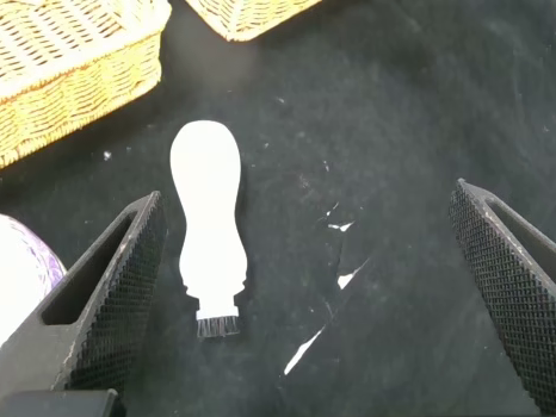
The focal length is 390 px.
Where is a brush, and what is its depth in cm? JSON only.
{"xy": [207, 226], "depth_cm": 25.3}
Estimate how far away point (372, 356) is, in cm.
27.6
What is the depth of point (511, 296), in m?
0.090
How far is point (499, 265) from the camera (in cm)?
9.5
